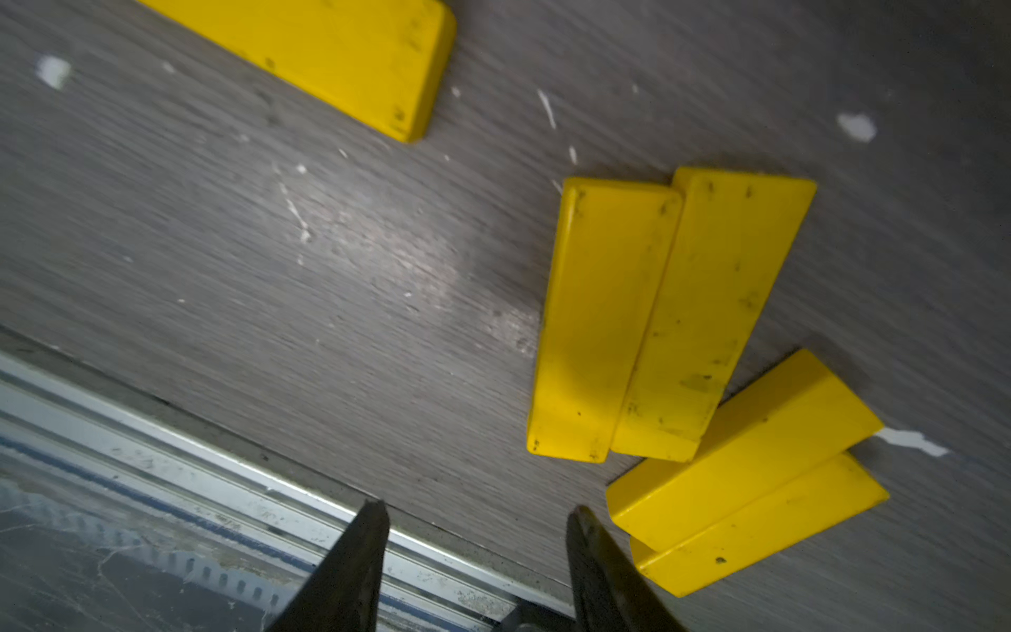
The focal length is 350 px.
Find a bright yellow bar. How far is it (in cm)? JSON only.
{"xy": [742, 216], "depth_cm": 9.3}
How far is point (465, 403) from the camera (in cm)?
14.8
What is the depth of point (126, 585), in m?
0.244
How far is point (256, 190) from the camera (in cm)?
12.0
